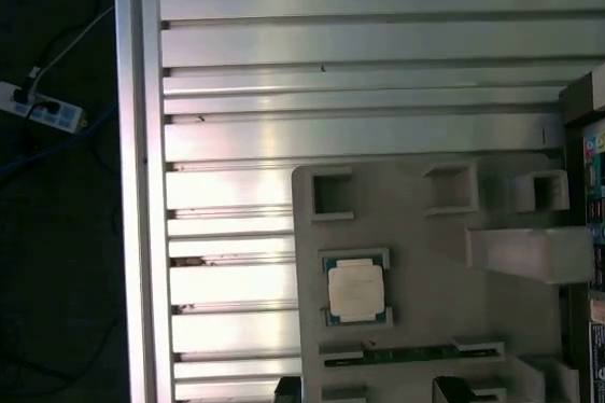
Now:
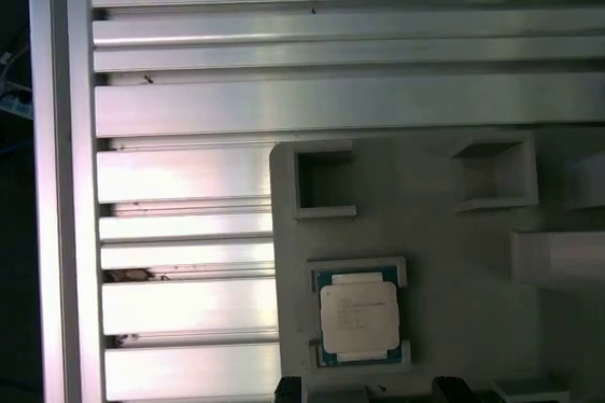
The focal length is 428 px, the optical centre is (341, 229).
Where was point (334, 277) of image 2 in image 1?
[338, 262]
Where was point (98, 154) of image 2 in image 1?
[167, 174]
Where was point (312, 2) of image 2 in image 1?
[321, 63]
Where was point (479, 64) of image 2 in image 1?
[443, 107]
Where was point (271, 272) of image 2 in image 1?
[293, 259]
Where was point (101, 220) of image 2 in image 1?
[169, 221]
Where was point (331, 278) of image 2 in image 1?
[335, 263]
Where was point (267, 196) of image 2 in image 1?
[289, 204]
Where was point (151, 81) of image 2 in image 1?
[203, 120]
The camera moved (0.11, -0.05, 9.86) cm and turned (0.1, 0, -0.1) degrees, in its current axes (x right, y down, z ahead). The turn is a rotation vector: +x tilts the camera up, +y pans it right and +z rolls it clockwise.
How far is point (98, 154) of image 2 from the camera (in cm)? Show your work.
Match in image 1: (167, 174)
Lens distortion: small
With the camera's turn undone = (167, 174) rotated by (-0.1, 0, 0.1) degrees = (167, 174)
Parallax in x = 167 - 98 = 69 px
Pixels from centre = 167 - 341 = -174 px
Depth = (focal length × move right - pixels from centre × move ahead) / parallax = (428 × 0.11 - (-174) × 9.86) / 69 = (47.08 - (-1715.64)) / 69 = 1762.72 / 69 = 25.5 cm
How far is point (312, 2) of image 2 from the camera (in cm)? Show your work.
Match in image 1: (321, 63)
Lens distortion: small
With the camera's turn undone = (321, 63) rotated by (-0.1, 0, 0.1) degrees = (321, 64)
Parallax in y = 64 - 2 = 62 px
Pixels from centre = 64 - 229 = -165 px
Depth = (focal length × move down - pixels from centre × move ahead) / parallax = (428 × (-0.05) - (-165) × 9.86) / 62 = (-21.4 - (-1626.9)) / 62 = 1605.5 / 62 = 25.9 cm
